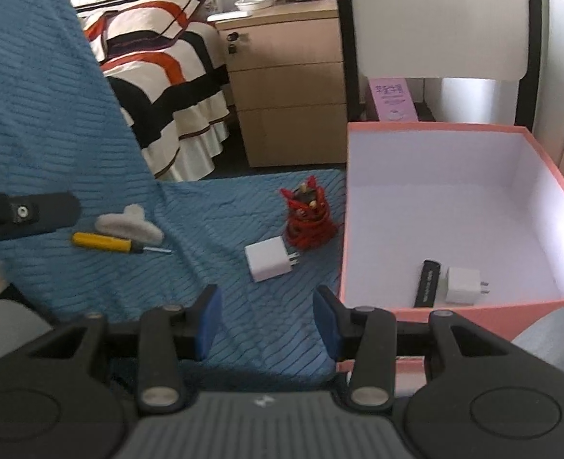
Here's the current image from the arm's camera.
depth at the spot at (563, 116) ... 15.8 in
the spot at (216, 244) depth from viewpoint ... 21.0 in
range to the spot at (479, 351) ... 2.9 in
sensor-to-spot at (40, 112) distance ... 15.8 in
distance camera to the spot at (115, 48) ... 36.1 in
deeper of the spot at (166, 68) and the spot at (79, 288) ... the spot at (166, 68)
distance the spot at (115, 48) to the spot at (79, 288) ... 32.5 in
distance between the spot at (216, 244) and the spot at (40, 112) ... 13.1 in
